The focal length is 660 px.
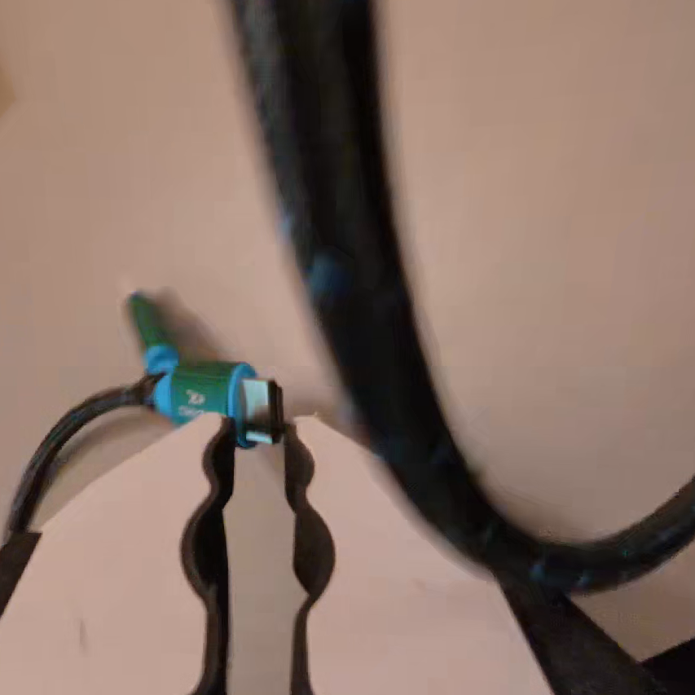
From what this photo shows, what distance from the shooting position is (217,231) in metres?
0.212

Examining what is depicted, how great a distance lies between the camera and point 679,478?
6.78 inches

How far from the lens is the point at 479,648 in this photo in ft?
0.240

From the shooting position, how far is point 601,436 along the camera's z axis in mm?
178

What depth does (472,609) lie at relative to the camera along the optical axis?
0.080 metres

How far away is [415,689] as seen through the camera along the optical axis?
67 mm
